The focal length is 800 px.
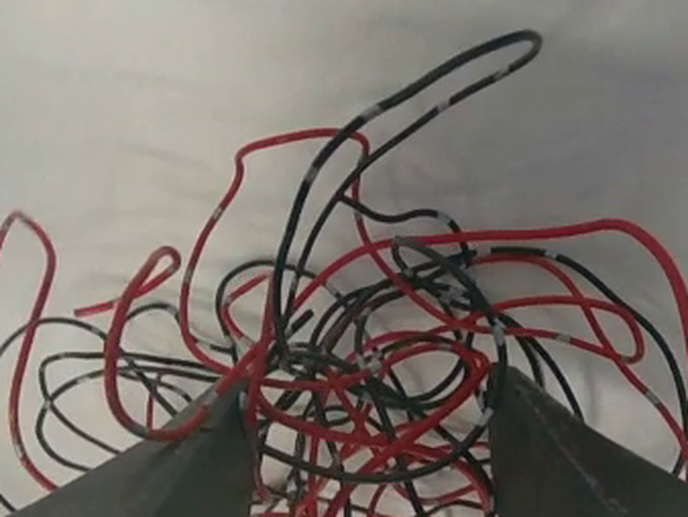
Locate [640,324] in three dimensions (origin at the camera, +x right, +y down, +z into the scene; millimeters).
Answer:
(57, 13, 151)

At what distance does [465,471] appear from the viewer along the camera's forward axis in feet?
0.56

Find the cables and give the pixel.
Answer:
(377,381)

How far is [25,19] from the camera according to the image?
197 millimetres

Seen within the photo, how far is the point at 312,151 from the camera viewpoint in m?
0.17

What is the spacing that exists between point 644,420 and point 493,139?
6.4 cm

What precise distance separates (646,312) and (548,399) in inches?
1.54

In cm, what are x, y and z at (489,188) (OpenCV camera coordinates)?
(2.9, -1.4, 15.7)

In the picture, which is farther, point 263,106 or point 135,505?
point 263,106

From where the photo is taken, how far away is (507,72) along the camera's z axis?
5.85 inches

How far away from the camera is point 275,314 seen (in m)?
0.18

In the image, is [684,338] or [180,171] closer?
[684,338]

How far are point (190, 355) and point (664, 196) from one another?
0.12m

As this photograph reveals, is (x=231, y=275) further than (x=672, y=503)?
Yes

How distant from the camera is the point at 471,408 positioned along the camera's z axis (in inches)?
6.74

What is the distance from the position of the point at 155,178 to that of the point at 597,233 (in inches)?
4.11

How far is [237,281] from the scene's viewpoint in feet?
0.63

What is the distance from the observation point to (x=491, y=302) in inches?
6.45
